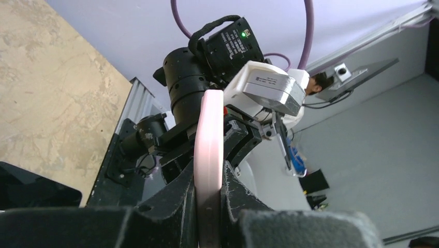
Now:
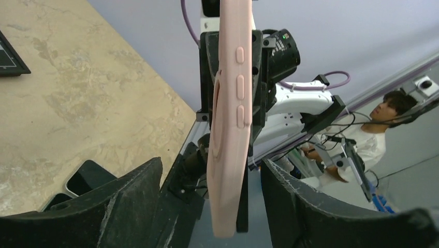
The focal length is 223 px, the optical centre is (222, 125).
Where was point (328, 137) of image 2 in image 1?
[262, 108]
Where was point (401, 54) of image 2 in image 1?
[329, 41]
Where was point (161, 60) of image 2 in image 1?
[82, 16]
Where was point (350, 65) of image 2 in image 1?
[287, 46]
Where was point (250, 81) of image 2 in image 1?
moved
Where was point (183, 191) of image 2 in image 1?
[122, 176]
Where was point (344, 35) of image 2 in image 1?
[286, 16]
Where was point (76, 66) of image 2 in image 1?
out of view
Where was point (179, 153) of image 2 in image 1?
[115, 133]
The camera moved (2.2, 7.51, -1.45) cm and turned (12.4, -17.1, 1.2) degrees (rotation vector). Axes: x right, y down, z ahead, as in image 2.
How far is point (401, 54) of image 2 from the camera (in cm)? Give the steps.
Same point in image 1: (329, 41)
Lens distortion: small
With the camera's turn undone = (329, 41) rotated by (-12.4, 17.1, -1.2) degrees = (415, 78)
Disparity in y = 78 - 54 = 24 px
Pixels from centre = 78 - 125 = -47 px
Depth = (focal length * move down - pixels from centre * move ahead) / disparity = (223 * 7.51 - (-47) * (-1.45)) / 24 = (1674.73 - 68.15) / 24 = 1606.58 / 24 = 66.9 cm
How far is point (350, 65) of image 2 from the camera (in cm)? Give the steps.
Same point in image 1: (287, 46)
Lens distortion: small
With the camera's turn undone = (287, 46) rotated by (-12.4, 17.1, -1.2) degrees = (361, 88)
Disparity in y = 88 - 65 = 23 px
Pixels from centre = 88 - 125 = -37 px
Depth = (focal length * move down - pixels from centre * move ahead) / disparity = (223 * 7.51 - (-37) * (-1.45)) / 23 = (1674.73 - 53.65) / 23 = 1621.08 / 23 = 70.5 cm
